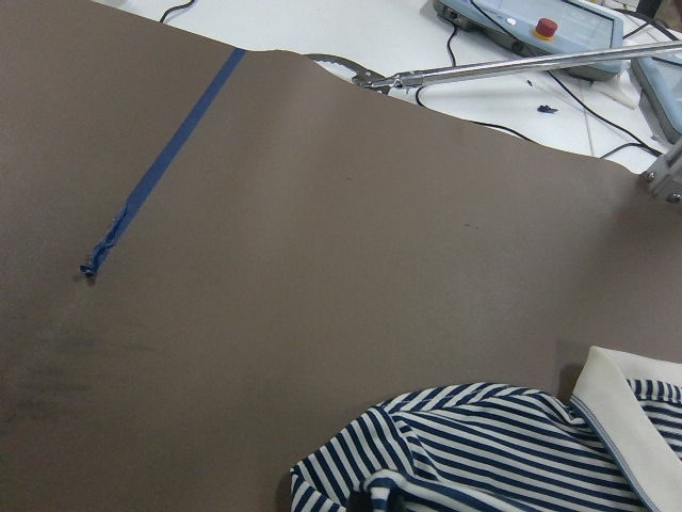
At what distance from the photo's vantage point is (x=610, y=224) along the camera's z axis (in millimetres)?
387

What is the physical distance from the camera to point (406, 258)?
32.3 cm

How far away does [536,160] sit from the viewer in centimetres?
41.7

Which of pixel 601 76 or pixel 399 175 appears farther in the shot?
pixel 601 76

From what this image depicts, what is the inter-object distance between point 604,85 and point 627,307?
53.9 cm

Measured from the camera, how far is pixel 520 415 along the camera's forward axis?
0.263 meters

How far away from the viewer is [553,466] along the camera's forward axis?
25.3 cm

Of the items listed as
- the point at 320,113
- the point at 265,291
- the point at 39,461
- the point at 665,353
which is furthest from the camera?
the point at 320,113

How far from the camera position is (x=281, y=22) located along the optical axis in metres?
0.675

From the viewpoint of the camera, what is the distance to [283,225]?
31.7 cm

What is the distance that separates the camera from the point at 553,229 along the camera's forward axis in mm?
369

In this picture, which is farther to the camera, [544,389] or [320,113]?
[320,113]

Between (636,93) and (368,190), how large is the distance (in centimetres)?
61.9

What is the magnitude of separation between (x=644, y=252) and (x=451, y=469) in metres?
0.247

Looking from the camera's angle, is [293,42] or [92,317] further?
[293,42]

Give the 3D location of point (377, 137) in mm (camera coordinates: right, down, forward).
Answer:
(29, -96, 391)

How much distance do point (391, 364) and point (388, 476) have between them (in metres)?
0.064

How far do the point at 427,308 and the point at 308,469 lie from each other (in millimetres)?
120

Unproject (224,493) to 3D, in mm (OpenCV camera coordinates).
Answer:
(-52, 103, 218)

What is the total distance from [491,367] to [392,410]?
0.236 feet

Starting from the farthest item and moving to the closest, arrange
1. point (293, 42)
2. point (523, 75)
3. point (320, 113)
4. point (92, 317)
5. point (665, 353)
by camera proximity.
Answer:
point (523, 75) → point (293, 42) → point (320, 113) → point (665, 353) → point (92, 317)

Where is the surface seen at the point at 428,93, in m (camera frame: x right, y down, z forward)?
(0.113, -0.214, 0.642)

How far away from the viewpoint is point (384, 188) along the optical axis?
357mm
